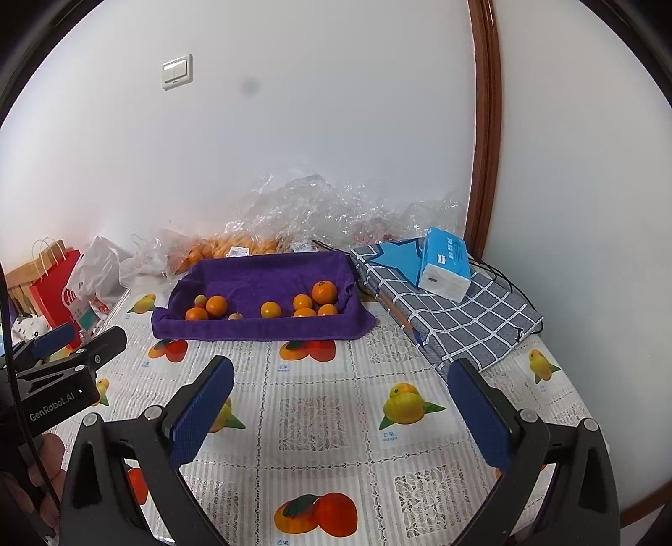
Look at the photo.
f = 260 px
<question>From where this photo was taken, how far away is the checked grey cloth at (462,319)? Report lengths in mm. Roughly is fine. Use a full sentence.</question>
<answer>The estimated depth of the checked grey cloth at (462,319) from the camera is 396mm.</answer>
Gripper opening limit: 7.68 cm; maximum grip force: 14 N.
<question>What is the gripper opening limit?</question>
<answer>7.68 cm</answer>
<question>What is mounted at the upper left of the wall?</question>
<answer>It is a white light switch.</answer>
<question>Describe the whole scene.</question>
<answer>A table with a fruit-patterned cover stands against a pale wall, holding small orange fruits on a purple cloth, with clear plastic bags behind them. To the right, a blue and white box rests on a checked grey cloth, and bags sit at the far left. Black gripper jaws with blue pads reach in from the bottom, and part of a hand shows at the left edge.</answer>
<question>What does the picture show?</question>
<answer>A gripper's view of a table with orange fruits on a purple cloth, a checked cloth with a box on it, and plastic bags by the wall.</answer>
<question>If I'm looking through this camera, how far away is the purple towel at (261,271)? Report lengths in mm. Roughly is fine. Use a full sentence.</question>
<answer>The estimated depth of the purple towel at (261,271) from the camera is 541mm.</answer>
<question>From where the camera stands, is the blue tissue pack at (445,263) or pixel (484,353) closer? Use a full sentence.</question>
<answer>Between pixel (484,353) and the blue tissue pack at (445,263), the nearer to the camera turns out to be pixel (484,353).</answer>
